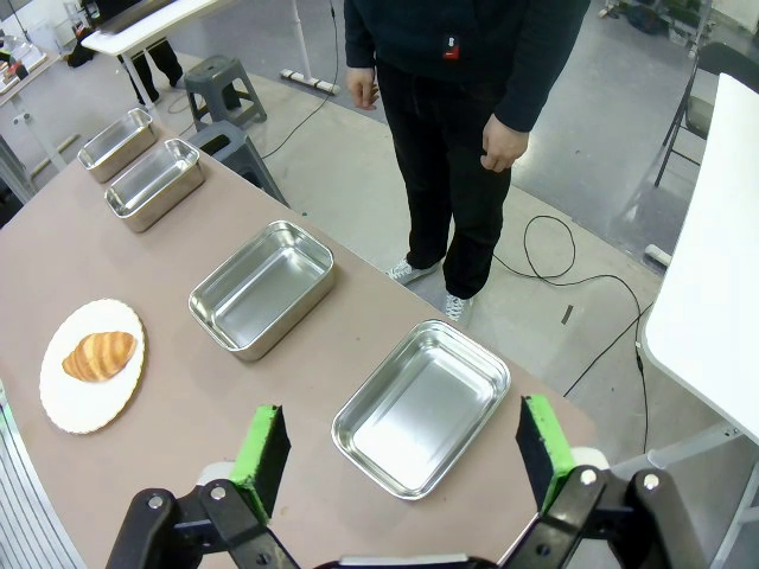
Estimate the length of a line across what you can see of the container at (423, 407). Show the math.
Physical span ≈ 13.1 cm
Edges: (376, 369), (467, 445)
Apparent span = sqrt((467 - 376)^2 + (445 - 369)^2) = 119 px
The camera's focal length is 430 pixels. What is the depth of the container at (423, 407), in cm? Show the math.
Depth = focal length * physical span / apparent span = 430 * 13.1 / 119 = 47.3 cm
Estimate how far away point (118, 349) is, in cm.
52.6
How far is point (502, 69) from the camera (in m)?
0.663
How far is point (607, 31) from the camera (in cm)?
277.6
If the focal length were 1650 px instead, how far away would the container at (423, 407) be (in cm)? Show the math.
Depth = focal length * physical span / apparent span = 1650 * 13.1 / 119 = 181.6 cm
